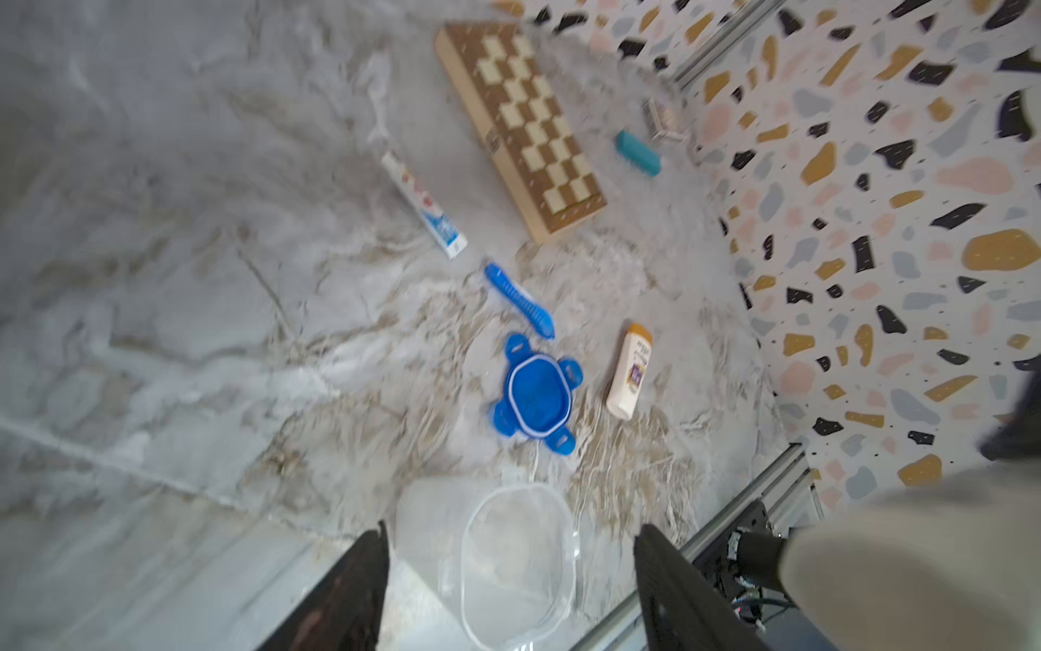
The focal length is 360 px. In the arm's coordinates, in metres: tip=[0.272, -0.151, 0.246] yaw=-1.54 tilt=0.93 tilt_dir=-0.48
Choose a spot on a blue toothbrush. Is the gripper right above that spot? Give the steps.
Blue toothbrush: at (533, 310)
Going straight down, the gripper lands at: (349, 491)
Offset right in the image ≈ 0.165 m
Offset up in the image ≈ 0.169 m
Image right, in the arm's axes = (cos(yaw), sin(yaw)) = (cos(-1.54), sin(-1.54)) = (0.031, -1.000)
Image up, in the arm's axes = (-sin(yaw), cos(yaw)) = (1.000, 0.031)
Move = offset right · image right + offset up · image up = 0.165 · (0.031, -1.000) + 0.169 · (1.000, 0.031) = (0.174, -0.160) m
New position = tip + move = (0.272, -0.151) + (0.174, -0.160) = (0.446, -0.311) m
Length of the move = √(0.174² + (-0.160)²) = 0.236 m
Lined up (within 0.02 m)? 0.236 ≥ 0.02, so no
